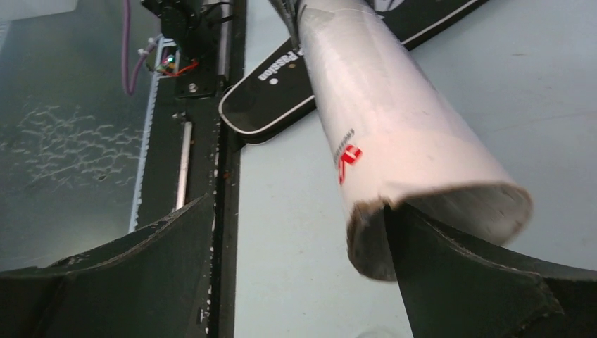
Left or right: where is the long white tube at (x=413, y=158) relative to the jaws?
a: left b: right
b
